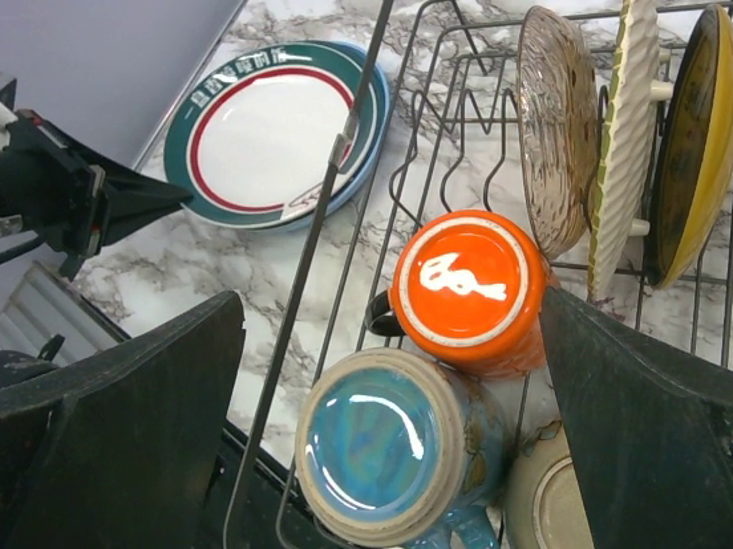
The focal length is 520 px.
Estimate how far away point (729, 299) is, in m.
0.312
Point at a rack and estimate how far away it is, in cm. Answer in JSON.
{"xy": [453, 110], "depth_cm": 45.0}
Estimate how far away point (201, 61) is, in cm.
65.3
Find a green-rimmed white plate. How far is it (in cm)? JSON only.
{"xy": [250, 141], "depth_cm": 49.6}
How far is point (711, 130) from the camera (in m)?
0.212
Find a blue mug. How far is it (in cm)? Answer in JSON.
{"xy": [403, 442], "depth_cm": 22.3}
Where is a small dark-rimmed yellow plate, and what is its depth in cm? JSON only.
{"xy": [697, 151], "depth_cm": 22.4}
